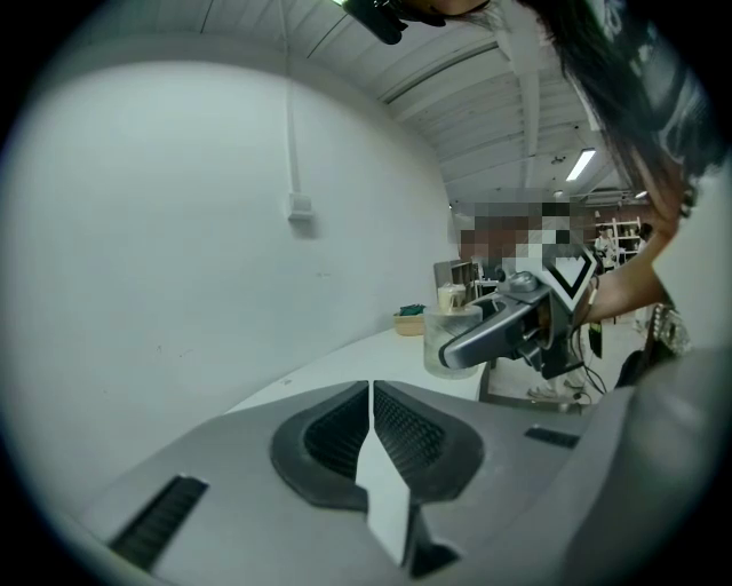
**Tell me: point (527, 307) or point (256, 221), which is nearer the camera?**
point (527, 307)

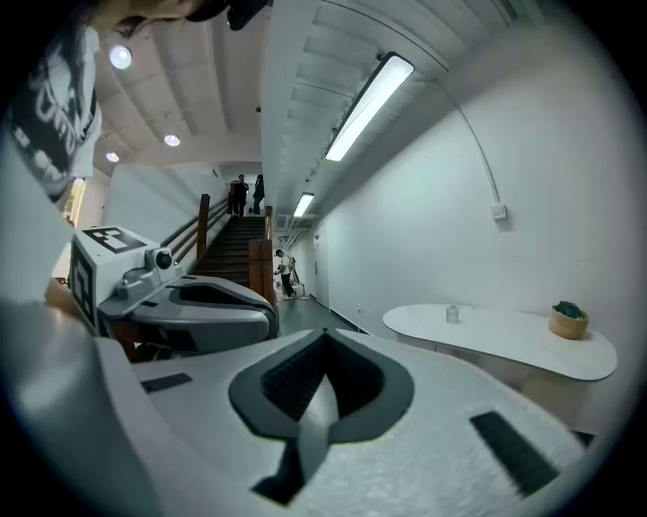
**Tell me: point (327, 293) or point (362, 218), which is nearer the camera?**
point (362, 218)

